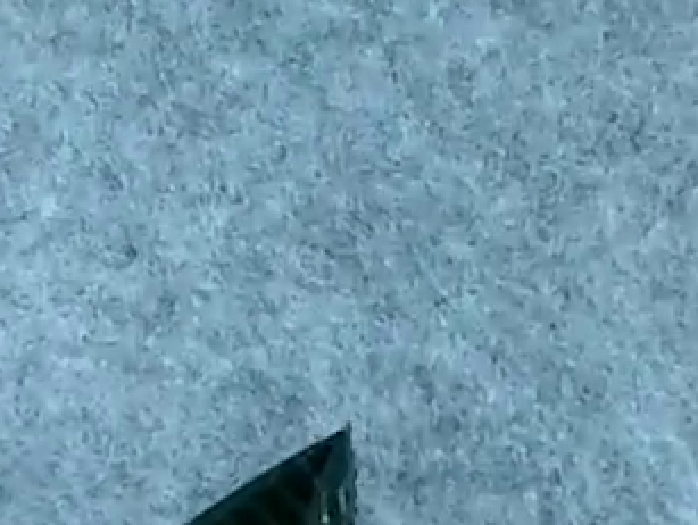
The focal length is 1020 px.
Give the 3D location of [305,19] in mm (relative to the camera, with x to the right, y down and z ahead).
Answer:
(-6, -37, 160)

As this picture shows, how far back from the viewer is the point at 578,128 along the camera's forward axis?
15.4 cm

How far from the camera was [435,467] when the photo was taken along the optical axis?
15.7 centimetres

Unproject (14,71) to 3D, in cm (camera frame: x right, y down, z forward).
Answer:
(-5.2, -3.0, 16.7)

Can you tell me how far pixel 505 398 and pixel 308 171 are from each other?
0.153 ft

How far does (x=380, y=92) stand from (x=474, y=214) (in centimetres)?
2.4

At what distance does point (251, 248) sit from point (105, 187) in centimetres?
2.5

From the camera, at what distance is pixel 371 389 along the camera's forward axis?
0.16 metres

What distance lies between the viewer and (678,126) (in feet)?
0.50

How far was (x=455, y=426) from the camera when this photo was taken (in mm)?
157

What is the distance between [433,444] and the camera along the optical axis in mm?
157

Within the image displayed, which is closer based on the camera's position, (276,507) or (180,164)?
(276,507)

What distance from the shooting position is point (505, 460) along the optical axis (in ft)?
0.51

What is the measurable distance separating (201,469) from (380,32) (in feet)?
0.24

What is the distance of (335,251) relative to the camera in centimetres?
16.0

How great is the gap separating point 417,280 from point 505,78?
3.3 cm

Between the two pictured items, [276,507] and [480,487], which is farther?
[480,487]

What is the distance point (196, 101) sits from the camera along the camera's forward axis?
16.3cm

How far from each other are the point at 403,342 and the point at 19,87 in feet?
0.24

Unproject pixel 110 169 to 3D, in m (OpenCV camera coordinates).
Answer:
(-0.037, -0.014, 0.165)

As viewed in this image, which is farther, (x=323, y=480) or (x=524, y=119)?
(x=524, y=119)
